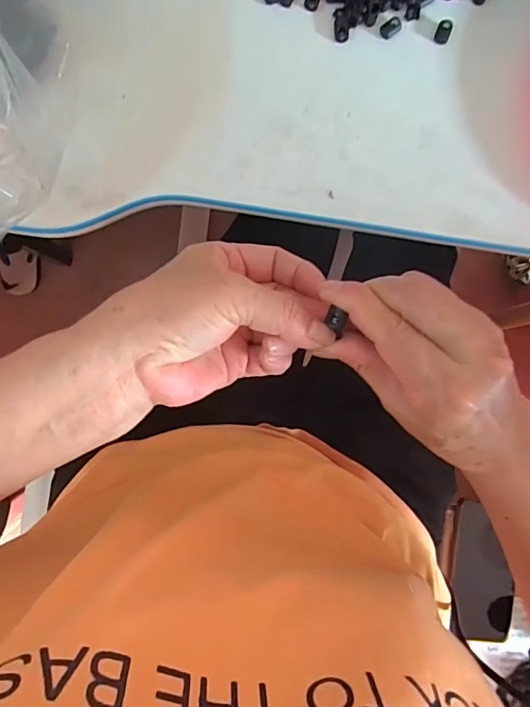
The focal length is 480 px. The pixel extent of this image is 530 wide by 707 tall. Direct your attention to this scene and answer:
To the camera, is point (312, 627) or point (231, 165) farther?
point (231, 165)

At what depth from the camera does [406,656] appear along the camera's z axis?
0.202 m

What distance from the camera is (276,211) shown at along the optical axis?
1.249ft

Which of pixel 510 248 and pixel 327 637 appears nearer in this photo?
pixel 327 637

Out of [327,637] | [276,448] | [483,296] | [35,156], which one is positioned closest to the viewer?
[327,637]

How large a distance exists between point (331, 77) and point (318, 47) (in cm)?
2.6

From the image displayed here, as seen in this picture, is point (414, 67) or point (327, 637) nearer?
point (327, 637)

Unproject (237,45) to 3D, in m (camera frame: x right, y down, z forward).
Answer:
(-0.021, -0.235, 0.369)

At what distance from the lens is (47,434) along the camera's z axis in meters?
0.220

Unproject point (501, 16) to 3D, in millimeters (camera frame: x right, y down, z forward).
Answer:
(185, -264, 378)

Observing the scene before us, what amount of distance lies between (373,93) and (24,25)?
26.3 centimetres

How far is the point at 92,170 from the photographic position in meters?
0.359

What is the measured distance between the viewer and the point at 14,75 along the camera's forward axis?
0.275 metres

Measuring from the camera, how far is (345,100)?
376 mm

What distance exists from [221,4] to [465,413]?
353 mm

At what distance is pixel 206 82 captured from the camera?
0.369 metres

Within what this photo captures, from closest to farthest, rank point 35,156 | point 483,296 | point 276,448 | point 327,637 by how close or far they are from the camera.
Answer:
1. point 327,637
2. point 35,156
3. point 276,448
4. point 483,296

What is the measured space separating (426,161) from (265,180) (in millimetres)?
126

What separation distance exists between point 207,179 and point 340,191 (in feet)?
0.340

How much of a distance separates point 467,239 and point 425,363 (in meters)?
0.218

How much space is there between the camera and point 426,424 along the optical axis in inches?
9.12

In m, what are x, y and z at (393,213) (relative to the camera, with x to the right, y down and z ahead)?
(0.100, -0.110, 0.378)

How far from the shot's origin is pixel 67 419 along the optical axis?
217 mm
